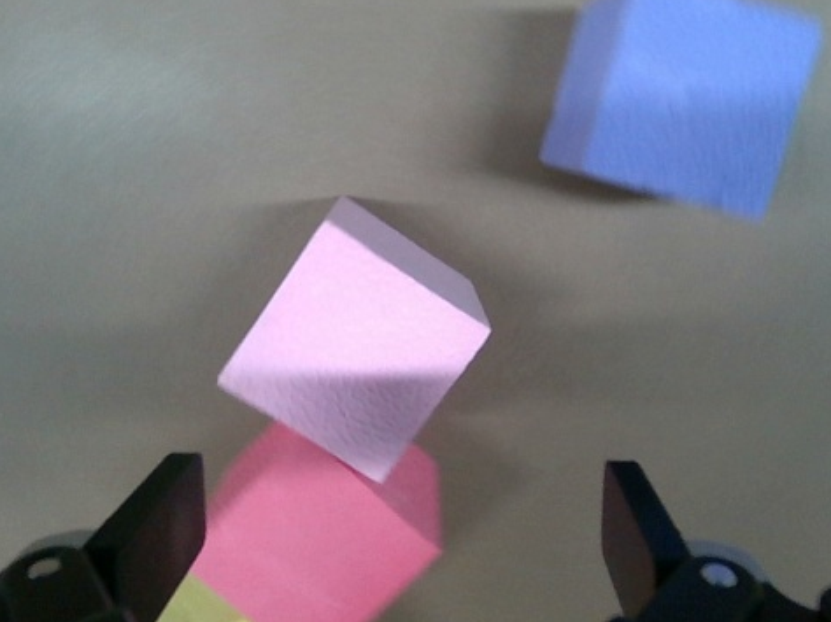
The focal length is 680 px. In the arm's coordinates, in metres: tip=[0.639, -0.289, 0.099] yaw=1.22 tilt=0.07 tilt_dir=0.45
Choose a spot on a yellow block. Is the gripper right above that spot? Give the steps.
Yellow block: pixel (198, 621)
Where the gripper would land: (406, 423)
Gap right in the image: about -0.079 m
Gap up in the image: about -0.089 m
Image right, in the arm's axes = (cos(yaw), sin(yaw)) = (cos(1.22), sin(1.22)) = (0.344, 0.939)
Image up, in the arm's axes = (-sin(yaw), cos(yaw)) = (-0.939, 0.344)
Move = gap right * image right + gap up * image up = -0.079 * (0.344, 0.939) + (-0.089) * (-0.939, 0.344) = (0.056, -0.105) m
New position = tip + move = (0.639, -0.289) + (0.056, -0.105) = (0.695, -0.394) m
Length of the move = sqrt(0.056^2 + (-0.105)^2) = 0.119 m
Lined up (within 0.02 m)? 0.119 >= 0.02, so no
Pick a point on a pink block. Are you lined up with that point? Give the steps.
Pink block: pixel (369, 328)
Where the gripper would land: (406, 423)
Gap right in the image: about -0.010 m
Gap up in the image: about 0.030 m
Image right, in the arm's axes = (cos(yaw), sin(yaw)) = (cos(1.22), sin(1.22)) = (0.344, 0.939)
Image up, in the arm's axes = (-sin(yaw), cos(yaw)) = (-0.939, 0.344)
Move = gap right * image right + gap up * image up = -0.010 * (0.344, 0.939) + 0.030 * (-0.939, 0.344) = (-0.032, 0.001) m
New position = tip + move = (0.639, -0.289) + (-0.032, 0.001) = (0.607, -0.288) m
Length of the move = sqrt((-0.032)^2 + 0.001^2) = 0.032 m
Lined up (within 0.02 m)? 0.032 >= 0.02, so no
